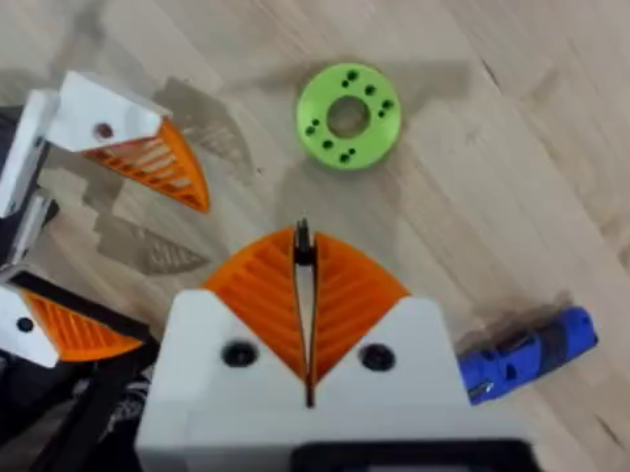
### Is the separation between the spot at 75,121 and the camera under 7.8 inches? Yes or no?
No

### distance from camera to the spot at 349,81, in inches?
15.7 inches

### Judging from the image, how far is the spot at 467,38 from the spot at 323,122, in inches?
5.5 inches

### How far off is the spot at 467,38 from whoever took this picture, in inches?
16.1 inches

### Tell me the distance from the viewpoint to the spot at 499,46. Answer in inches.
16.2 inches

